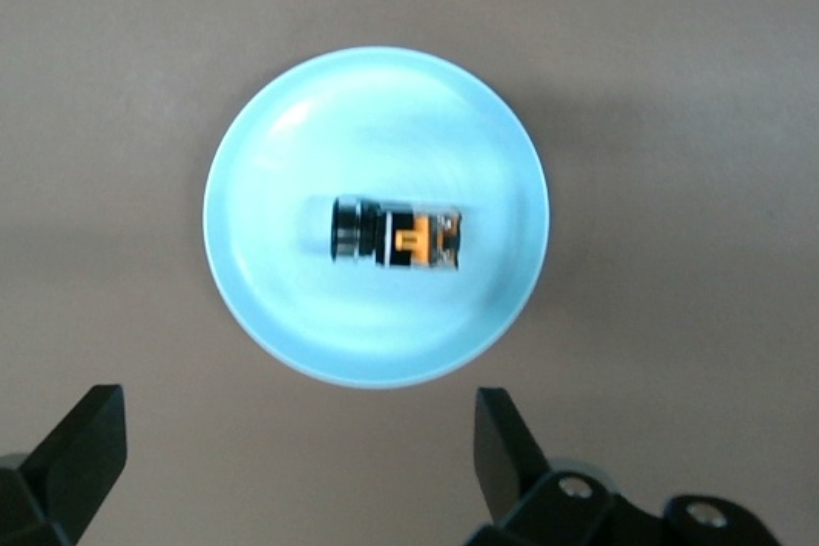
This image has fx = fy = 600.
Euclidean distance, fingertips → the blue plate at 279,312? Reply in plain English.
Measured at the fingertips, my distance to the blue plate at 279,312 is 0.176 m.

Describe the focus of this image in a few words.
Slightly soft and blurry

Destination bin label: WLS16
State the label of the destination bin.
The destination bin label is WLS16.

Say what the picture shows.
A small black and orange component with a clear end lies on a round light blue plate on a grey-brown surface, with two black gripper fingers at the bottom edge.

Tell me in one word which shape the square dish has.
Round

